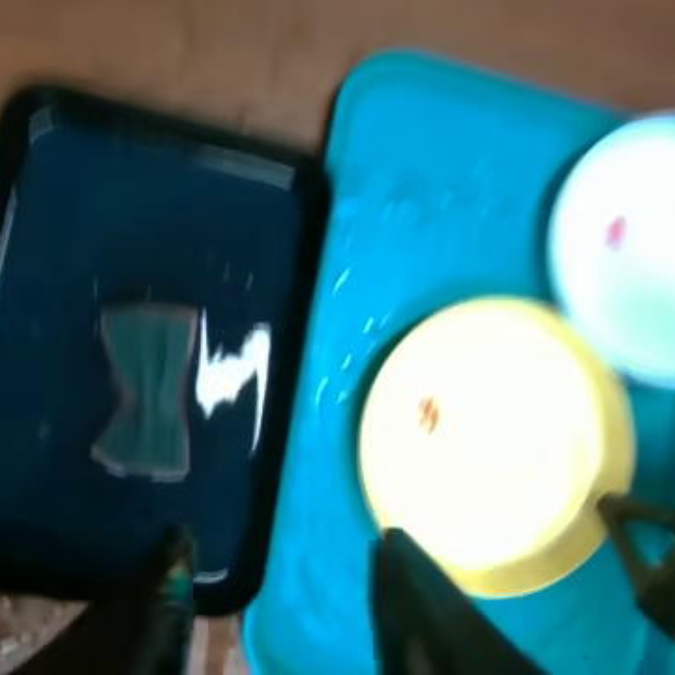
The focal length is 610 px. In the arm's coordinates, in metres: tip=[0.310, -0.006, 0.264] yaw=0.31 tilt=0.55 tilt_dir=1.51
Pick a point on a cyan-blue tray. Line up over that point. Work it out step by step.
Cyan-blue tray: at (456, 141)
Where the gripper would land: (182, 420)
Gap right in the picture ≈ 0.180 m
Gap up in the picture ≈ 0.185 m
Picture right, in the arm's axes = (cos(yaw), sin(yaw)) = (cos(0.31), sin(0.31)) = (0.952, 0.305)
Picture up, in the arm's axes = (-sin(yaw), cos(yaw)) = (-0.305, 0.952)
Move = gap right · picture right + gap up · picture up = 0.180 · (0.952, 0.305) + 0.185 · (-0.305, 0.952) = (0.115, 0.231) m
Goal = tip + move = (0.310, -0.006) + (0.115, 0.231) = (0.425, 0.225) m
Length of the move = √(0.115² + 0.231²) = 0.258 m
Lined up to begin with (within 0.02 m)? 0.258 ≥ 0.02, so no
